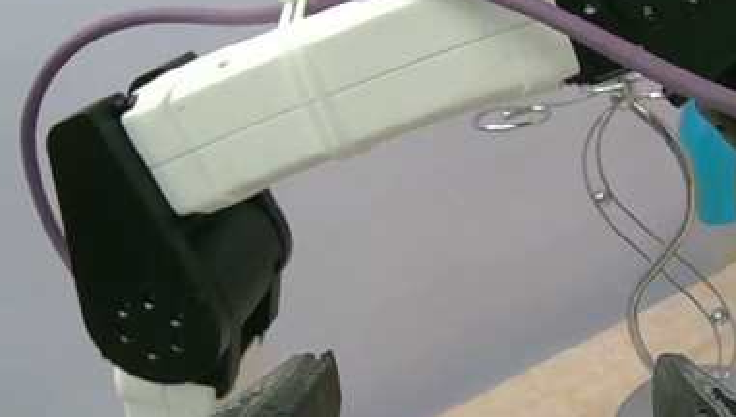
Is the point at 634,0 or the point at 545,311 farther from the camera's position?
the point at 545,311

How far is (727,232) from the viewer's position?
0.952 m

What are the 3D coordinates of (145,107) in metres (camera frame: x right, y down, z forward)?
(-0.084, -0.039, 0.346)

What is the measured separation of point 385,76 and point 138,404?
20.6cm

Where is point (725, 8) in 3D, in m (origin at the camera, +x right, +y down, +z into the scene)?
(0.116, -0.066, 0.260)

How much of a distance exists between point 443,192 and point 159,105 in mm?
528

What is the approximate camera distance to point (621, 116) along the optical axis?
0.878 meters

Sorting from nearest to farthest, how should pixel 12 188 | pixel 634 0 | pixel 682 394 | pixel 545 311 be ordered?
pixel 682 394
pixel 634 0
pixel 12 188
pixel 545 311

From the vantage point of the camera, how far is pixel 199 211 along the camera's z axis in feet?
1.170

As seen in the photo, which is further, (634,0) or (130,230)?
(130,230)

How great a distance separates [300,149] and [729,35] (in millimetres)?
163

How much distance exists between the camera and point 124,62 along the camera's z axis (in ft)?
2.445

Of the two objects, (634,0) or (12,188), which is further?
(12,188)

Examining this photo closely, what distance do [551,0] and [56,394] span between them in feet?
2.196

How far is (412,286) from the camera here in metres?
0.864

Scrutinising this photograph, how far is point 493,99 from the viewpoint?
306 mm

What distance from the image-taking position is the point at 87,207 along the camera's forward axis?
0.361 meters

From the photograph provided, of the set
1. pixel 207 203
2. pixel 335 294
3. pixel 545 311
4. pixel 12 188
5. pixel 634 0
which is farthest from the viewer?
pixel 545 311

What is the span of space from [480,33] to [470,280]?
23.73 inches

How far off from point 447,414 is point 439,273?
145 mm

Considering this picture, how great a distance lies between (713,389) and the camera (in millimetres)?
113

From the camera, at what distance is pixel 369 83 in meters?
0.315

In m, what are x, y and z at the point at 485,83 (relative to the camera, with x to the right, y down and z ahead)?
(0.043, -0.045, 0.302)
